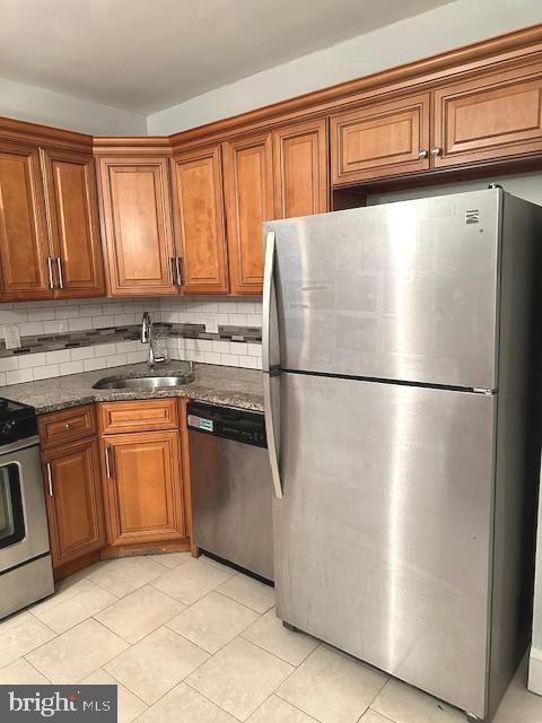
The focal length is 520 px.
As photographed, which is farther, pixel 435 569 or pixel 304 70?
pixel 304 70

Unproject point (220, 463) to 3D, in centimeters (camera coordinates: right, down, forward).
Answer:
(-25, 50, 253)

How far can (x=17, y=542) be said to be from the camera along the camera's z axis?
234cm

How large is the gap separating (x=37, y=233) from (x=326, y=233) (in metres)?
1.69

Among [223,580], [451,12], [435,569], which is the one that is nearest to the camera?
[435,569]

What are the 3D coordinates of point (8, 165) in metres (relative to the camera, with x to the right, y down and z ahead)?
(-1.29, -0.96, 2.55)

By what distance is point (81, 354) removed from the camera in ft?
10.6

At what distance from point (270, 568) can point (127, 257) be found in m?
1.87

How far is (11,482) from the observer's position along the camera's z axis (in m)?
2.32

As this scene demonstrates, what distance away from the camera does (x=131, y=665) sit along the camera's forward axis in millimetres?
2029

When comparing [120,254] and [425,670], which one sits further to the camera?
[120,254]

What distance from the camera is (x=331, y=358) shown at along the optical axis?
1.81 meters

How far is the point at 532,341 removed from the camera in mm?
1742

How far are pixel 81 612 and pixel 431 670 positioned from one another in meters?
1.55

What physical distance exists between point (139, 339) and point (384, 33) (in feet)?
7.51

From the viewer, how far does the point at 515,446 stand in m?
1.68

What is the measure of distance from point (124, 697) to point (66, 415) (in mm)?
1248

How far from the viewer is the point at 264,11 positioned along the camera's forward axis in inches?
86.4

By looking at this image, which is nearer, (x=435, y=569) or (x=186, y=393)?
(x=435, y=569)

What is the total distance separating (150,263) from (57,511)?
1430 millimetres

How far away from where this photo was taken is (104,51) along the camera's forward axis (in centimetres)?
250

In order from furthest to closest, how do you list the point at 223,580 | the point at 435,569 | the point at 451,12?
the point at 223,580 > the point at 451,12 > the point at 435,569

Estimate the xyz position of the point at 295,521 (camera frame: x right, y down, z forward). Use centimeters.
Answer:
(10, 63, 204)
